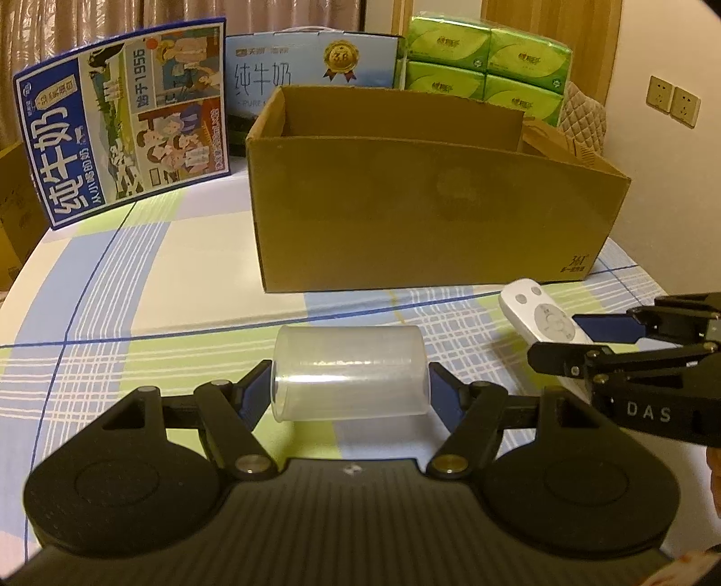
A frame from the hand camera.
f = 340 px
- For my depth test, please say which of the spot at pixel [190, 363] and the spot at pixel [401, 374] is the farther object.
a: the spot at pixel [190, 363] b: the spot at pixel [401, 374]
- a
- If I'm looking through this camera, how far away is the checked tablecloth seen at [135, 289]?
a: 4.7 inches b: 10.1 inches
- b
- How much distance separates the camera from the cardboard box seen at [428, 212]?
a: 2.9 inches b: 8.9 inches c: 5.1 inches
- b
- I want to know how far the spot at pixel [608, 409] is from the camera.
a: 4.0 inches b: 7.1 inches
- a
